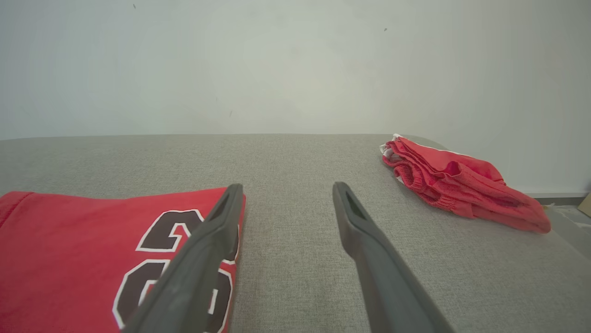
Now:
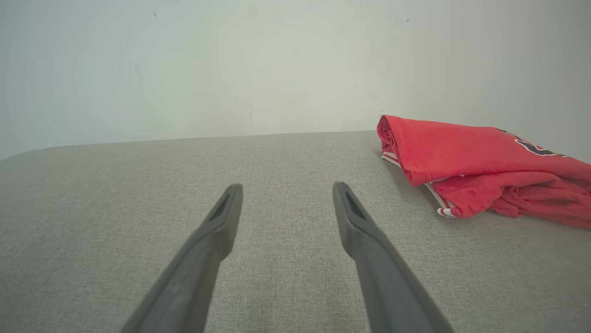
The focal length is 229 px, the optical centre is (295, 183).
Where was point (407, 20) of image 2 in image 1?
[385, 30]
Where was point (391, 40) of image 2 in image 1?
[369, 48]
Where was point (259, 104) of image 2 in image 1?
[240, 103]
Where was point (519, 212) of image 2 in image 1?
[473, 215]
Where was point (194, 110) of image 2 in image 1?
[173, 106]
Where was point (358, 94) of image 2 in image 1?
[338, 98]
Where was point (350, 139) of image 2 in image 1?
[325, 142]
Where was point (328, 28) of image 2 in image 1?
[309, 32]
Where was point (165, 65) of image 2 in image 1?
[143, 59]
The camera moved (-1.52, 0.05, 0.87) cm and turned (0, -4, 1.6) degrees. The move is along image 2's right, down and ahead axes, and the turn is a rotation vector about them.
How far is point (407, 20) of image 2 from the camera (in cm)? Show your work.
Same point in image 1: (385, 30)
Lens distortion: small
With the camera's turn undone = (385, 30) rotated by (0, 4, -1.6) degrees = (400, 23)
Shift in x = 400 − 407 = -7 px, too small to triangulate
Estimated depth ≈ 49.5 cm
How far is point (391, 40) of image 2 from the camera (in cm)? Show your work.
Same point in image 1: (369, 48)
Lens distortion: small
With the camera's turn undone = (369, 48) rotated by (0, 4, -1.6) degrees = (383, 42)
Shift in x = 383 − 391 = -8 px, too small to triangulate
Estimated depth ≈ 51.5 cm
